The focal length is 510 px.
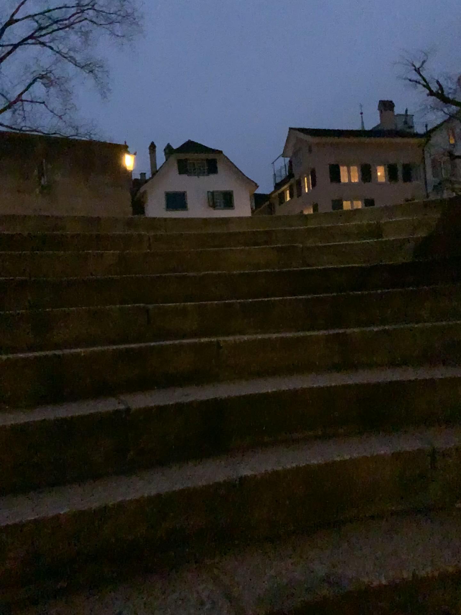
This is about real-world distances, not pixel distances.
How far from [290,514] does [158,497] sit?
38 centimetres

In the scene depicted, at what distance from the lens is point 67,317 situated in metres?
2.26

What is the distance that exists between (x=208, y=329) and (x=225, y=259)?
0.83 meters

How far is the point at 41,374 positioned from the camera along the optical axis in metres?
1.83

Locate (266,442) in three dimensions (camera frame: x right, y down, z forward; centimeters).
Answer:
(12, 47, 171)

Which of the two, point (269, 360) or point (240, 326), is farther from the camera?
point (240, 326)

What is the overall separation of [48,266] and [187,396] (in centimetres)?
139

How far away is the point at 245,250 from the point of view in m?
3.23

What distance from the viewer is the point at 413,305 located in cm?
252

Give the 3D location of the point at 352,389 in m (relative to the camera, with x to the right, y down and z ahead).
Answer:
(0.45, 0.32, 1.84)

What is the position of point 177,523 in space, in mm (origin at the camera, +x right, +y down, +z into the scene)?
(-132, 569, 1302)

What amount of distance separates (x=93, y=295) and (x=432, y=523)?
5.76ft

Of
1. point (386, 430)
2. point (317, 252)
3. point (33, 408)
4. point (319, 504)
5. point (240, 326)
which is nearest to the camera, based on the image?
point (319, 504)

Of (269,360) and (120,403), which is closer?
(120,403)

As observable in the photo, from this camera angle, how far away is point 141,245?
3.12 m

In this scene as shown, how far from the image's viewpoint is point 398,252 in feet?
10.5

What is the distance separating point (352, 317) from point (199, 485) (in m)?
1.37

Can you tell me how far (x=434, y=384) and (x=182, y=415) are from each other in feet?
3.12

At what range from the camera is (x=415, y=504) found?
1.48m

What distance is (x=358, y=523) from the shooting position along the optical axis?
1420mm

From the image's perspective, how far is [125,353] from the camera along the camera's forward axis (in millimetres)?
1999

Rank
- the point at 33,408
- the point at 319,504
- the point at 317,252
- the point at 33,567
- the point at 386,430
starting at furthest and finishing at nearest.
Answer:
1. the point at 317,252
2. the point at 386,430
3. the point at 33,408
4. the point at 319,504
5. the point at 33,567
